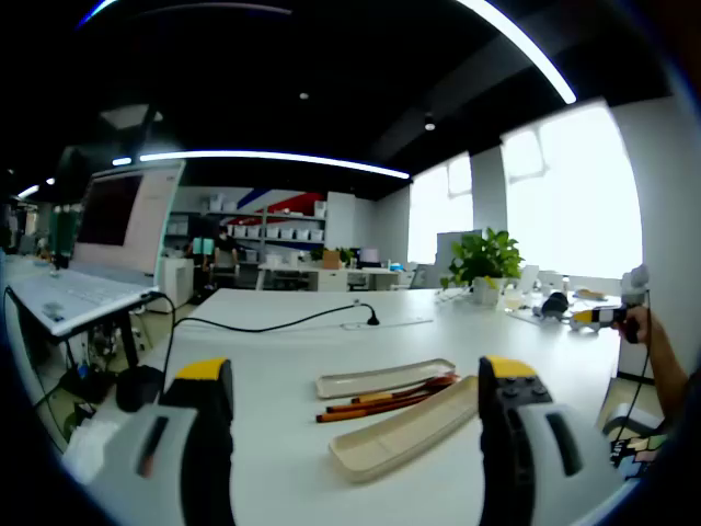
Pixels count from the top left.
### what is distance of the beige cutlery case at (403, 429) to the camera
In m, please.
approximately 0.20 metres

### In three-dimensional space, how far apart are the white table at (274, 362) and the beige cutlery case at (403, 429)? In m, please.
approximately 0.25 metres

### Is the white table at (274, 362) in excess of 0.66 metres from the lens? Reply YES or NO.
NO

